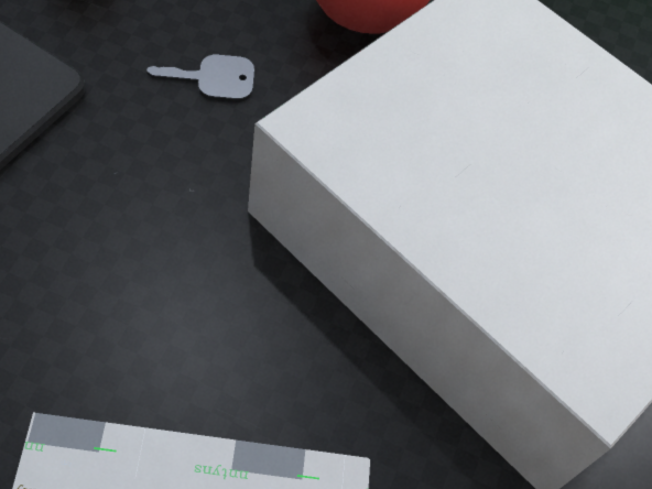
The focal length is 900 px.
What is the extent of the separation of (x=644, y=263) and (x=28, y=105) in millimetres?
289

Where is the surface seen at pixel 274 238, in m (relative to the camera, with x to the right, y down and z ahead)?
(-0.024, -0.003, 0.418)

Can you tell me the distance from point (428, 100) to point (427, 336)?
0.099m

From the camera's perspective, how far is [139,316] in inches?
15.36

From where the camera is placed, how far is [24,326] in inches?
15.02

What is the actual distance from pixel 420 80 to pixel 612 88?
86mm

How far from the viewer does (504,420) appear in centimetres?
35.7

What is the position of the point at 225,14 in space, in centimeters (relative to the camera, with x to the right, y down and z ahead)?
(-5.5, -12.5, 48.5)

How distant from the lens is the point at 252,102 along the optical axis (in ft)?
1.499

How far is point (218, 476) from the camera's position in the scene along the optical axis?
338mm

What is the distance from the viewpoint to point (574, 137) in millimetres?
380

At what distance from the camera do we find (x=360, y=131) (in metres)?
0.369

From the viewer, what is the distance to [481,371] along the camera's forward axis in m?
0.348

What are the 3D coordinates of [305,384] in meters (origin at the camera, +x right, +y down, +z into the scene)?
(-0.009, 0.060, 0.384)

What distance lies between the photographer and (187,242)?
0.412 metres

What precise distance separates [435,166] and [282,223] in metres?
0.077
